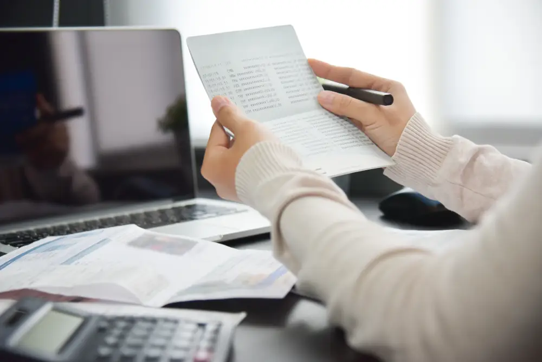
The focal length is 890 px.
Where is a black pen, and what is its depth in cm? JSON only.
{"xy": [354, 94], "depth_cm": 87.4}
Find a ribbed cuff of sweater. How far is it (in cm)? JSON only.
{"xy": [418, 155], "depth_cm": 85.0}
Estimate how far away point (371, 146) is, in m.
0.847
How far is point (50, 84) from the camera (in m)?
0.961
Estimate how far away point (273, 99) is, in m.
0.827
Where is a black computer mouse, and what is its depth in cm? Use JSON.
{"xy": [417, 210], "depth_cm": 95.2}
